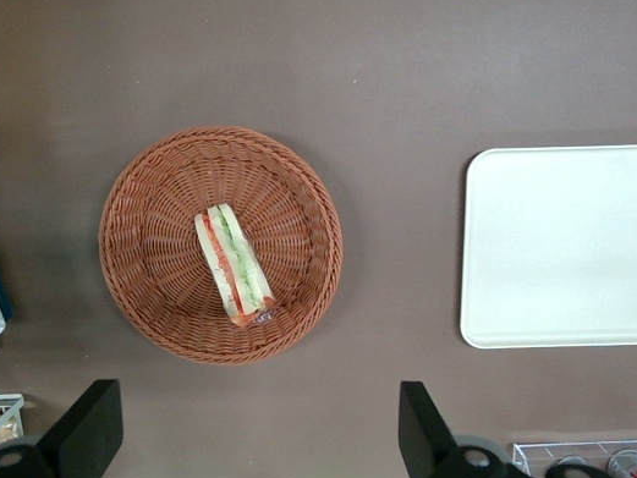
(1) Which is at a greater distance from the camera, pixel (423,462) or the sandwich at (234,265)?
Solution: The sandwich at (234,265)
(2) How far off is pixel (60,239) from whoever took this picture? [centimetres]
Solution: 61.2 cm
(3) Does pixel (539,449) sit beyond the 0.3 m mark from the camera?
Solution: Yes
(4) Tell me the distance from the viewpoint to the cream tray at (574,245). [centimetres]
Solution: 62.8 cm
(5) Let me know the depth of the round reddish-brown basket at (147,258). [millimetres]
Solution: 609 mm
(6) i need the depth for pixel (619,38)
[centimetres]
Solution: 57.6 cm
